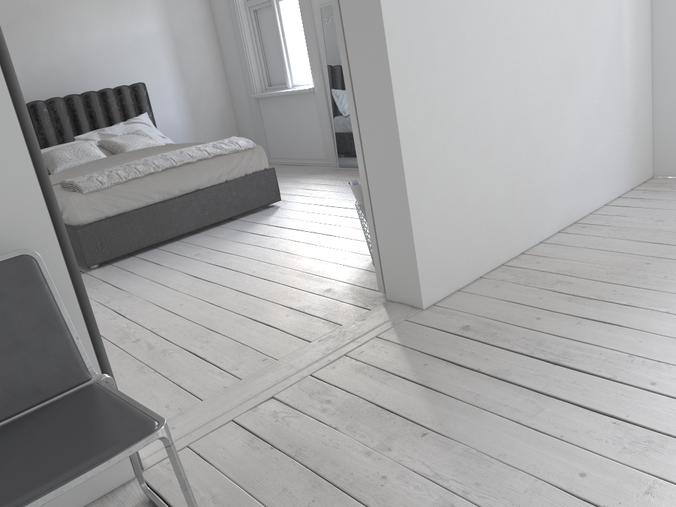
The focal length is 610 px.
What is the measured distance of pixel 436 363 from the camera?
2208 mm

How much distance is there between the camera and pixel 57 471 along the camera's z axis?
3.81 ft

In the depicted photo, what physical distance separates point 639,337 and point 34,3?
6190mm

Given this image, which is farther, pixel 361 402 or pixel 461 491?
pixel 361 402

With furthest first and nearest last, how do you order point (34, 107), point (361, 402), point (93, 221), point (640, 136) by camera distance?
point (34, 107)
point (93, 221)
point (640, 136)
point (361, 402)

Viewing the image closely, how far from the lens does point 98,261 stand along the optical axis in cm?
416

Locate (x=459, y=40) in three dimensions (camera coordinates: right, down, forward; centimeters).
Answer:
(52, -90, 258)

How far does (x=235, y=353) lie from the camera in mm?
2565

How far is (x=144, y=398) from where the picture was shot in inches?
91.8

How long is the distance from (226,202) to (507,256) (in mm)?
2460

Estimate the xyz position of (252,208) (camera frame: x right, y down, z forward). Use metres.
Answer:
(-0.68, -0.36, 4.91)

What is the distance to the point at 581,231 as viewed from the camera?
128 inches

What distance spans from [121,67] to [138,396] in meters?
5.19

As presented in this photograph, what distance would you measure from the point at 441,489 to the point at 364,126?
1.51m

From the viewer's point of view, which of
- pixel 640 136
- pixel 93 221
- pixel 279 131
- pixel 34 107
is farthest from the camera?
pixel 279 131

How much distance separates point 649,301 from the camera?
237 cm

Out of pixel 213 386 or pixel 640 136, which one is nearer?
pixel 213 386

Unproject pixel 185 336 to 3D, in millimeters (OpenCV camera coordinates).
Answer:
(-705, 385, 2827)

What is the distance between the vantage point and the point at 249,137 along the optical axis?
7.47 metres

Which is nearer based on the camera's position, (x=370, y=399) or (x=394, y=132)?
(x=370, y=399)

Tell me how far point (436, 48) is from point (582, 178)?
4.56ft

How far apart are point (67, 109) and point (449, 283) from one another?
15.1 feet

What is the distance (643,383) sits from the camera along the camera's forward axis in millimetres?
1878
